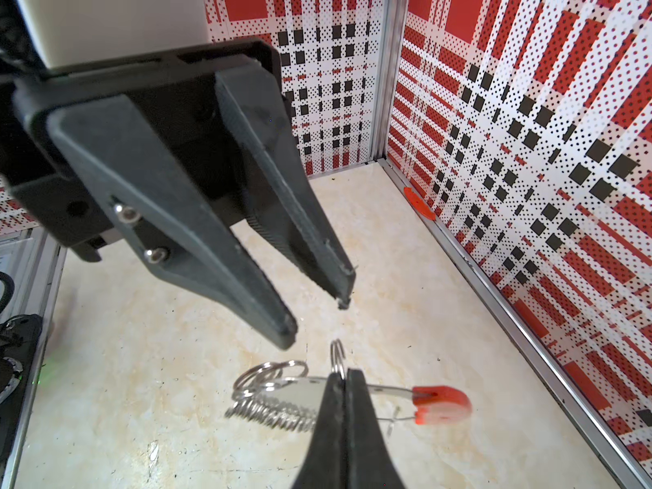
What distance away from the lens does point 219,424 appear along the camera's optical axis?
39.7 cm

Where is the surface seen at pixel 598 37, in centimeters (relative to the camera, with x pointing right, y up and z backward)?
(29.8, 21.2, -27.4)

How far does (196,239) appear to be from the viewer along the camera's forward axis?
79mm

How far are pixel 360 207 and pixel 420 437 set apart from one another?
42.3 centimetres

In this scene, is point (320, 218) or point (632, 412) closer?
point (320, 218)

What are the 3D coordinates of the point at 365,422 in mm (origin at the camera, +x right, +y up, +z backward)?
(11, -43, -71)

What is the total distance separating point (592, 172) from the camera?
1.052ft

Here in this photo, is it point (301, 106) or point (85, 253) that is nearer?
point (85, 253)

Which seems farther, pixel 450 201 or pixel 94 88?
pixel 450 201

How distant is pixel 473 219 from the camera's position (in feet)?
1.783

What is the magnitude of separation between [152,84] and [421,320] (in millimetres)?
475

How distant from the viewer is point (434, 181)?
0.621 m

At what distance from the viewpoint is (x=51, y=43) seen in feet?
0.276

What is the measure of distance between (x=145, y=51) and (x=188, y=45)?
0.015 metres

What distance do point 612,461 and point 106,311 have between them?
0.802 m

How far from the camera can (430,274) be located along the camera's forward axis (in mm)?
523

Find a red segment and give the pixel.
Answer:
(442,404)

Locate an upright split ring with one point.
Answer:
(337,355)

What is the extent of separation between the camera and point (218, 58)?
0.104m

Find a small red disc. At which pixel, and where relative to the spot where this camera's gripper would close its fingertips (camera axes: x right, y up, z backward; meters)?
(418, 203), offset (0.224, 0.144, -0.558)
